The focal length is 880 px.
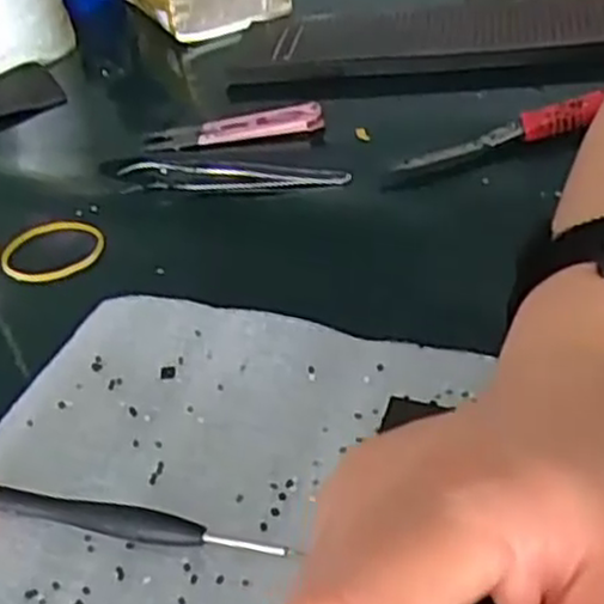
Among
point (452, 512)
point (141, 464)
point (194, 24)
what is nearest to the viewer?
point (452, 512)

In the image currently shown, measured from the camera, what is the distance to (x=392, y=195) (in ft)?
1.404

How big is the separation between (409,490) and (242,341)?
17.1 cm

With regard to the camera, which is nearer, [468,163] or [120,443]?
[120,443]

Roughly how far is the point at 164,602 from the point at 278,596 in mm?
33

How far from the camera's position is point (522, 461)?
17.8 cm

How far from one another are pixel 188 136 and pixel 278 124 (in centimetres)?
5.1

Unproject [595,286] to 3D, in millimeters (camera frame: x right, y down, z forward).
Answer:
(83, -4, 249)

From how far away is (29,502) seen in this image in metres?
0.283

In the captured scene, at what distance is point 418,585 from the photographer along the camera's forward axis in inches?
6.18

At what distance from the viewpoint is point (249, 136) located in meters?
0.479

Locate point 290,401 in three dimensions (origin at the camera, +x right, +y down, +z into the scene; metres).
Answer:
(-0.004, 0.035, 0.312)

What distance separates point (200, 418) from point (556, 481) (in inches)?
6.28

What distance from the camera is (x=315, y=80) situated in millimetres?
526

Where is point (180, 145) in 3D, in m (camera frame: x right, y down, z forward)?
(-0.068, -0.087, 0.483)

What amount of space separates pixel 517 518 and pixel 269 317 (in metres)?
0.180

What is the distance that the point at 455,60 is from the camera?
504mm

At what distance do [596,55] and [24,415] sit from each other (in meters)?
0.361

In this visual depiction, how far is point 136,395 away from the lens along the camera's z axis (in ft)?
1.068

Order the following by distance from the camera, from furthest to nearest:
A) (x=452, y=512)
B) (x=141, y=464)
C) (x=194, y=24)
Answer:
(x=194, y=24) > (x=141, y=464) > (x=452, y=512)

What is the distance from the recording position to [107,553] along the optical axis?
0.899ft

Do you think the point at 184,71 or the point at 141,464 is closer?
the point at 141,464

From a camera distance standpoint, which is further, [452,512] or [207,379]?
[207,379]
